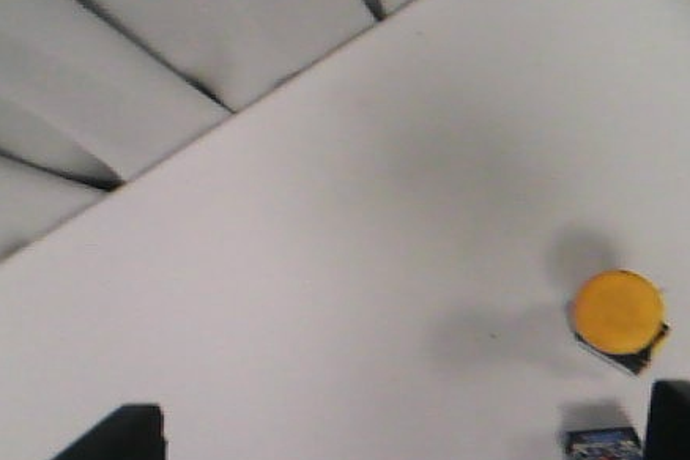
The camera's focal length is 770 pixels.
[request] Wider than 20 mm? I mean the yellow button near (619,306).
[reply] Yes
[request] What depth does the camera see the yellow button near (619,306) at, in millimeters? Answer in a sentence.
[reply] Measured from the camera, the yellow button near (619,306) is 345 mm away.
